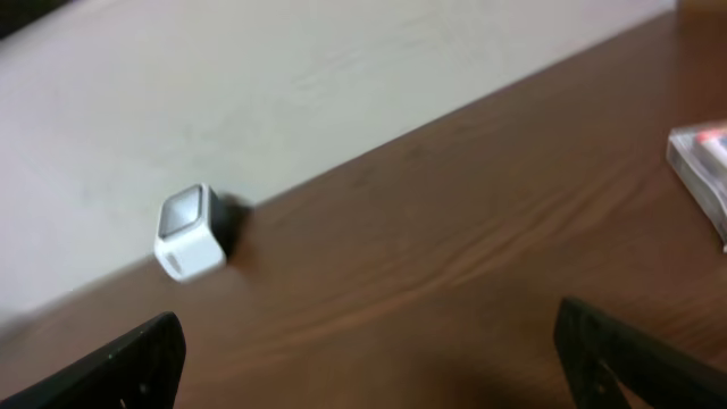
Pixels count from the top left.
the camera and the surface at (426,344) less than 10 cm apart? Nope.
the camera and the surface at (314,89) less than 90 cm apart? Yep.
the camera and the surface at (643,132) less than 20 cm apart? Nope.
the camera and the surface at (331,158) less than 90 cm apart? Yep.
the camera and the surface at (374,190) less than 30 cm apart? Nope.
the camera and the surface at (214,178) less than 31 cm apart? Nope.
